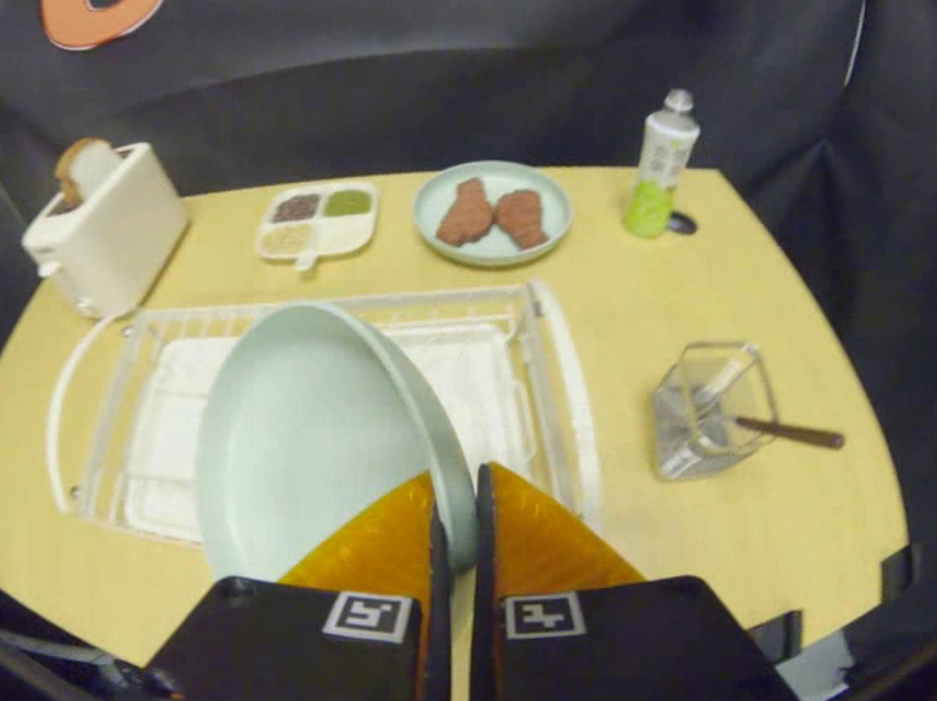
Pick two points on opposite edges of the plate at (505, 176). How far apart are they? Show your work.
Physical size ≈ 20.6 cm
Edges: (414, 214), (571, 214)
Size in pixels = 571 - 414 = 157 px
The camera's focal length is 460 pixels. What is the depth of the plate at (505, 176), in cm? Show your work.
Distance from the camera = focal length · physical size / size in pixels = 460 · 20.6 / 157 = 60.4 cm
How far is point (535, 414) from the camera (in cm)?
38.5
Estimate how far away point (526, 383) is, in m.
0.41
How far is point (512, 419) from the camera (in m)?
0.38
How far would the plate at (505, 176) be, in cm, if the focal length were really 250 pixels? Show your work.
Distance from the camera = focal length · physical size / size in pixels = 250 · 20.6 / 157 = 32.8 cm
